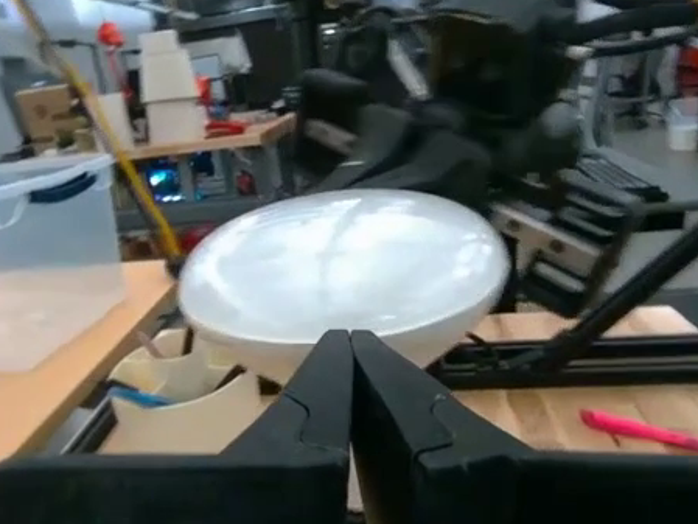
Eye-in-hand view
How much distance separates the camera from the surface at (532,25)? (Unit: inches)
Somewhere near 8.7 inches.
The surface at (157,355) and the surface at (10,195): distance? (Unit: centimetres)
The distance is about 34.7 centimetres.
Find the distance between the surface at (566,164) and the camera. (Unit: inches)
That's 9.5 inches.
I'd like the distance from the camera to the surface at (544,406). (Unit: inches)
It's 21.4 inches away.
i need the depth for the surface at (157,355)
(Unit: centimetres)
Roughly 47.3 centimetres.
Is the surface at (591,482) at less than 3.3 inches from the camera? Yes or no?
Yes
